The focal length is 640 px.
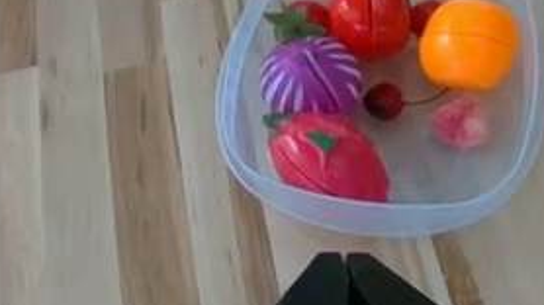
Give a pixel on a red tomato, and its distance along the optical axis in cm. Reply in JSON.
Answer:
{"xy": [372, 8], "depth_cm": 35.6}

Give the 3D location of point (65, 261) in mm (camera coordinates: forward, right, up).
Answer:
(369, -119, -63)

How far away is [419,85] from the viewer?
15.09 inches

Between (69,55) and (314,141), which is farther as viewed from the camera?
(69,55)

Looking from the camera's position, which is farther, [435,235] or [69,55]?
[69,55]

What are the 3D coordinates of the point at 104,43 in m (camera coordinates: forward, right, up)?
(0.433, -0.112, 0.073)

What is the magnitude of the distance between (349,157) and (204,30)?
0.503 feet

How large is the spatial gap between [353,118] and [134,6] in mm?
177

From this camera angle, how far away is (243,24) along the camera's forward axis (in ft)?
1.39

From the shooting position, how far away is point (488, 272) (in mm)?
330

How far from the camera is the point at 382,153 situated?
368mm

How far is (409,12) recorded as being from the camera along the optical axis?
370 mm

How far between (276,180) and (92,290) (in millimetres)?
122

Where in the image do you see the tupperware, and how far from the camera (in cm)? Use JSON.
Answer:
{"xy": [251, 171], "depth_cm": 36.3}

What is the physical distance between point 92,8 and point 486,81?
27.0 centimetres

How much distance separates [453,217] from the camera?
0.34 m

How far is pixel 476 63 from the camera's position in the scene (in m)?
0.34

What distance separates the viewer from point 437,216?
334mm
